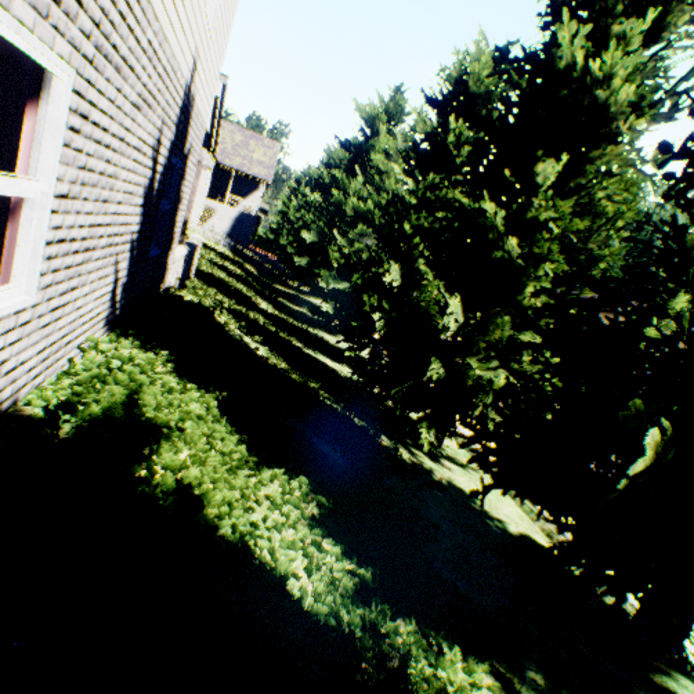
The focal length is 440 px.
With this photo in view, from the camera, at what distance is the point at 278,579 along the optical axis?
3.07 meters

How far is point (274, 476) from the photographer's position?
435 cm

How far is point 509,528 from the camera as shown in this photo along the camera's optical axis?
283 inches

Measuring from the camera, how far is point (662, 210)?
64.9 m

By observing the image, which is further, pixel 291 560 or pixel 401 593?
pixel 401 593

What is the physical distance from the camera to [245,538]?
3389 millimetres

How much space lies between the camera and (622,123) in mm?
8158

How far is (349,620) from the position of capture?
123 inches

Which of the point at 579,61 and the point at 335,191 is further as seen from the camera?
the point at 335,191

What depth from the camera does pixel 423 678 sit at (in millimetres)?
2927

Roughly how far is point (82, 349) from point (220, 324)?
5269 millimetres

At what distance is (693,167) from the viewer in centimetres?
554

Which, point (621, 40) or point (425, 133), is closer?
point (621, 40)

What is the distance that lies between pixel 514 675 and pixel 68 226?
5.01 metres

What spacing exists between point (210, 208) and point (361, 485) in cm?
4231

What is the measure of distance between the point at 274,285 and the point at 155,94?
80.6 ft

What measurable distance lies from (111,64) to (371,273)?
12263 mm

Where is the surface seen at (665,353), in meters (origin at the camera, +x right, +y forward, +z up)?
(2.77, 3.94, -0.07)

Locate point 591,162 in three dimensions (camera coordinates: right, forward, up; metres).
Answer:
(4.42, 8.30, 3.32)

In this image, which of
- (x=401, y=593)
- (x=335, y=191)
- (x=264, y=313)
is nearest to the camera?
(x=401, y=593)

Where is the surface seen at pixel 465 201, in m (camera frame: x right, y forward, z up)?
(2.16, 8.32, 2.66)

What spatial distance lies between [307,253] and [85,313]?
2037cm

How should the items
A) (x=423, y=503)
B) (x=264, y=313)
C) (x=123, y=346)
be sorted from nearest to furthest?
(x=123, y=346) < (x=423, y=503) < (x=264, y=313)
